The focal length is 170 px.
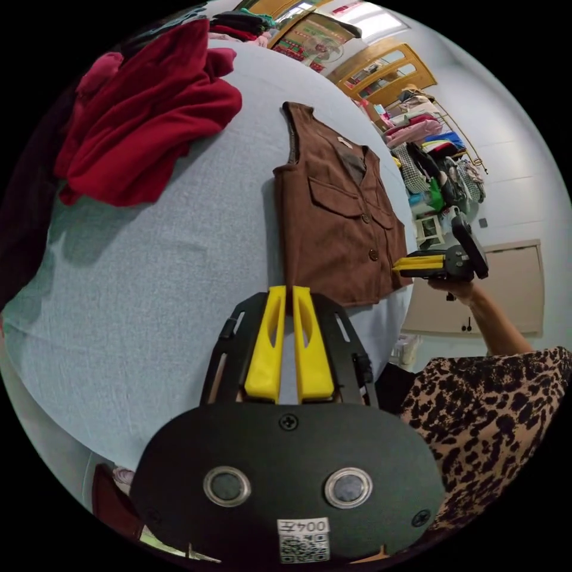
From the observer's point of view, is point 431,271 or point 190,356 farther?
point 431,271

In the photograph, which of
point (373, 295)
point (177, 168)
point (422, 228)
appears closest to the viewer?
point (177, 168)

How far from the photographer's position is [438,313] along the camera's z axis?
5.979 ft

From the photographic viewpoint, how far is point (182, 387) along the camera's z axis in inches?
5.64

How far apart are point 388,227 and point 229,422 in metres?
0.497

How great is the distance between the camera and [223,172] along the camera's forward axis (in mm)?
176

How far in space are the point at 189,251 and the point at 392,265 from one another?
0.434m

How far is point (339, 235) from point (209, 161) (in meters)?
0.229

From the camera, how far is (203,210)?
164 millimetres

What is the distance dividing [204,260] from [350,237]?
24.3cm

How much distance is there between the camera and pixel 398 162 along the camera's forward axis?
114.3cm

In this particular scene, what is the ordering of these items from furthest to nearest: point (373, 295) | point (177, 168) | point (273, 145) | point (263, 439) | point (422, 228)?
point (422, 228) → point (373, 295) → point (273, 145) → point (177, 168) → point (263, 439)

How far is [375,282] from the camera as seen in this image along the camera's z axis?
1.057 ft

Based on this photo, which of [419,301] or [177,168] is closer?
[177,168]

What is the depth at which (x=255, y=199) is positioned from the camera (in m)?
0.200

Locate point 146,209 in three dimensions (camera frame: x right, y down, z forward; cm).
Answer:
(-15.3, -8.8, 12.8)

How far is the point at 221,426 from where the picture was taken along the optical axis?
4.3cm

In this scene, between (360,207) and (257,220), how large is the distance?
23.8 cm

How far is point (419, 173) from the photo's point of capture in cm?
105.9

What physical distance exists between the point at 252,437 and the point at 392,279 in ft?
1.443

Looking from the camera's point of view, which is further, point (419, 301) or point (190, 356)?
point (419, 301)

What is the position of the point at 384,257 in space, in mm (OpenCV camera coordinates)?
(226, -80, 358)

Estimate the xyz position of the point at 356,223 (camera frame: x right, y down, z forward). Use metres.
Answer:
(0.132, -0.133, 0.298)
